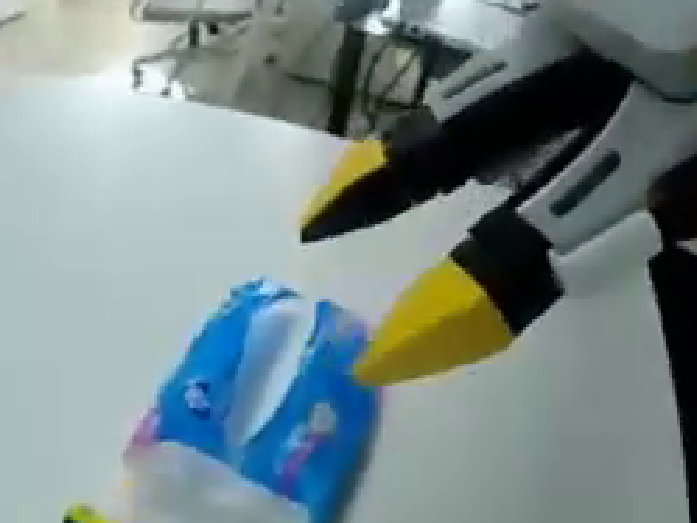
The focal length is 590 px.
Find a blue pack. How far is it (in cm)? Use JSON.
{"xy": [300, 457], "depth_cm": 26.3}
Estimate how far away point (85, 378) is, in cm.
33.4
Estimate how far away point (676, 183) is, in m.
0.13
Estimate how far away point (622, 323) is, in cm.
44.7
